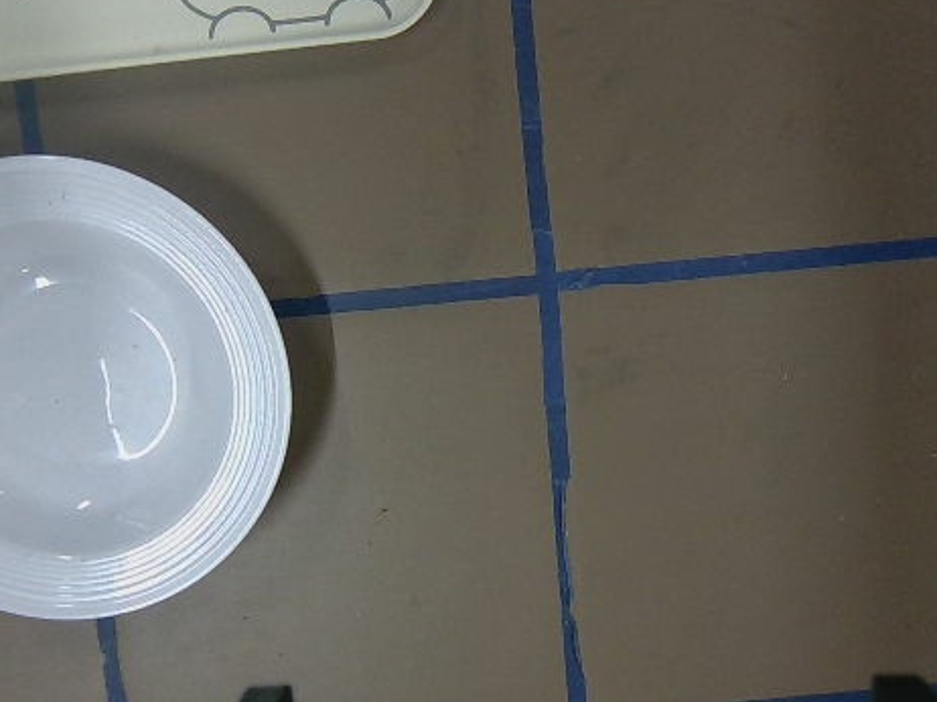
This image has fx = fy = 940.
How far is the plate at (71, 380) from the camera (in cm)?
46.0
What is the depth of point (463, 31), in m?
0.454
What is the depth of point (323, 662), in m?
0.501
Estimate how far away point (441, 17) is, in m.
0.453
